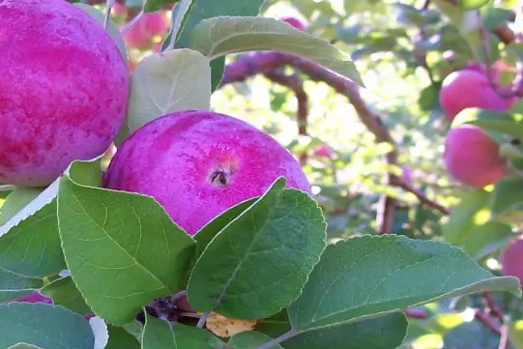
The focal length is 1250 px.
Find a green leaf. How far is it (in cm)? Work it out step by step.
Position in the image: (390, 279)
Edges: (293, 303), (515, 279)
Apparent span = √((515 − 293)² + (303 − 279)²) = 223 px
Actual span ≈ 8.0 cm
Distance = focal length × actual span ÷ apparent span = 1250 × 8.0 ÷ 223 = 44.8 cm
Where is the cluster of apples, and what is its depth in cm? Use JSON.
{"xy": [47, 122], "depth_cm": 47.7}
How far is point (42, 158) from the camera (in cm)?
48.3
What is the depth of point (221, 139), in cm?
46.6
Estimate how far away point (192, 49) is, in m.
0.508
